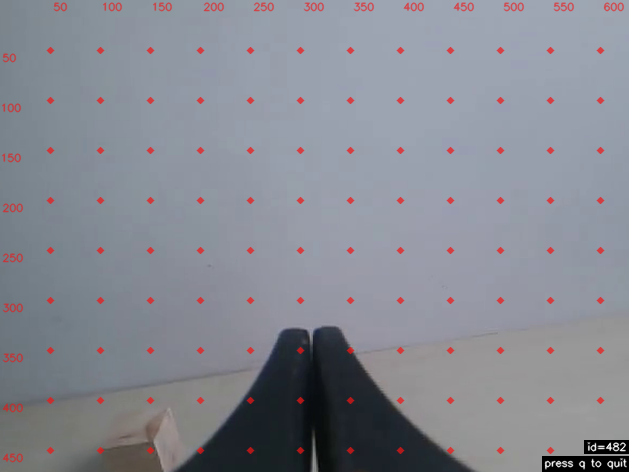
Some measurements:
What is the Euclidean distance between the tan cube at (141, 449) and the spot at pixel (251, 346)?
The vector from the tan cube at (141, 449) to the spot at pixel (251, 346) has a length of 21.7 centimetres.
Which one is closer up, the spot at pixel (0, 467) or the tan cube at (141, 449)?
From the camera's viewpoint, the closer of the spot at pixel (0, 467) and the tan cube at (141, 449) is the tan cube at (141, 449).
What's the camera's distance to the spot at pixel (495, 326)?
The distance from the camera to the spot at pixel (495, 326) is 72.9 centimetres.
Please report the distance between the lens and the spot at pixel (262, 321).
Relative to the camera, the spot at pixel (262, 321) sits at a depth of 72.7 centimetres.
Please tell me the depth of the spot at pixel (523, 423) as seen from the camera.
From where the picture was taken, the spot at pixel (523, 423) is about 56.2 centimetres away.
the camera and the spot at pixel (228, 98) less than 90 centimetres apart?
Yes
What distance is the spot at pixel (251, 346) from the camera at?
The range from the camera to the spot at pixel (251, 346) is 74.1 centimetres.
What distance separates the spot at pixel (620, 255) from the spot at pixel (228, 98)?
Taking depth into account, the spot at pixel (620, 255) and the spot at pixel (228, 98) are 52.8 centimetres apart.
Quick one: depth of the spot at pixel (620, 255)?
In camera coordinates, the spot at pixel (620, 255) has a depth of 69.0 centimetres.
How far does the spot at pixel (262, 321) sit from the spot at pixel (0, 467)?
The straight-line distance between the spot at pixel (0, 467) and the spot at pixel (262, 321) is 36.3 centimetres.
